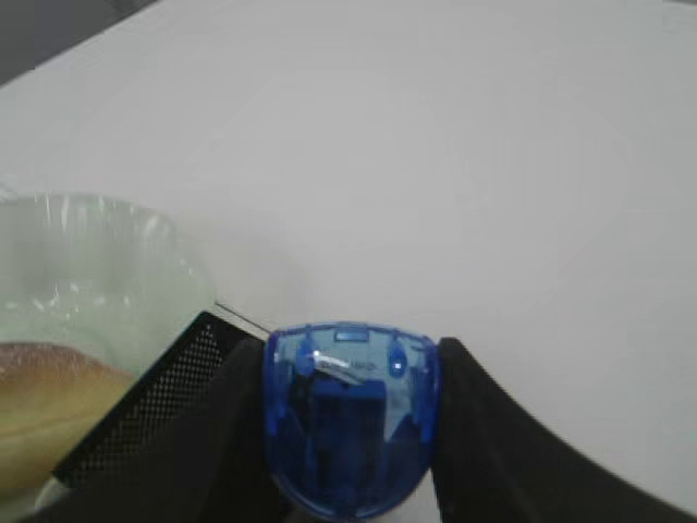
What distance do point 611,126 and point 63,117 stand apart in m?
0.498

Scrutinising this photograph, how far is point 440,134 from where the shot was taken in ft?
1.517

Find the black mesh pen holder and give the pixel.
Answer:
[148,410]

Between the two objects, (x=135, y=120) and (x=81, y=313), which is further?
(x=135, y=120)

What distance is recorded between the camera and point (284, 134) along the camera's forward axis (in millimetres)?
475

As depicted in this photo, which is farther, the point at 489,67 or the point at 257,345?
the point at 489,67

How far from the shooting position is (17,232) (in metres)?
0.341

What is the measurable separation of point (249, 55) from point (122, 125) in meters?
0.159

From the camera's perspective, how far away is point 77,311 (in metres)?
0.349

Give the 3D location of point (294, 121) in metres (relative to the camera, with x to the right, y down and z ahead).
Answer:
(-0.051, -0.109, 0.489)

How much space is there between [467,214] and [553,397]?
0.485ft

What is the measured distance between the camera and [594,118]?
46.4cm

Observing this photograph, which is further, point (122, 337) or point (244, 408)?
point (122, 337)

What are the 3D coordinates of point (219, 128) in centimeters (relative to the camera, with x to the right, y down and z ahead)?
(-11.9, -10.3, 48.8)

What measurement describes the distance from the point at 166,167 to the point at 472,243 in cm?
26.1

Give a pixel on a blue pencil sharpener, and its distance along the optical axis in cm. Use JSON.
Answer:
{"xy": [351, 413], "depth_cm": 10.9}

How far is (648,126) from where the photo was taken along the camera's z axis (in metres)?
0.451

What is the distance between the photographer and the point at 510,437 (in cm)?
7.8

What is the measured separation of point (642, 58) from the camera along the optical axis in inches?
20.63
